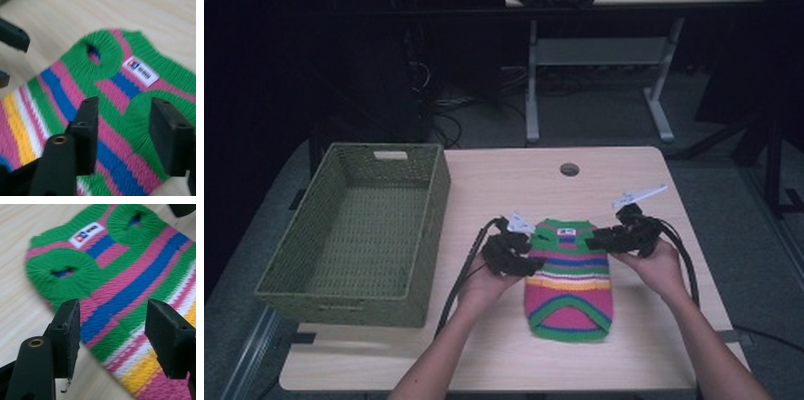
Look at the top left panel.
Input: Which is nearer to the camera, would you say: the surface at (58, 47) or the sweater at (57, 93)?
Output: the sweater at (57, 93)
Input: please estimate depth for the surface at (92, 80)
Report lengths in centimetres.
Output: 18.2 centimetres
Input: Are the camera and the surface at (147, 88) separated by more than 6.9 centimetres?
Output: yes
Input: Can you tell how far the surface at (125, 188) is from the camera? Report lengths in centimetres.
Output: 12.8 centimetres
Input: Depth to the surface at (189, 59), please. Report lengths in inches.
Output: 6.8 inches
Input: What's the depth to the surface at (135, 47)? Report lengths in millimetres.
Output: 187 millimetres
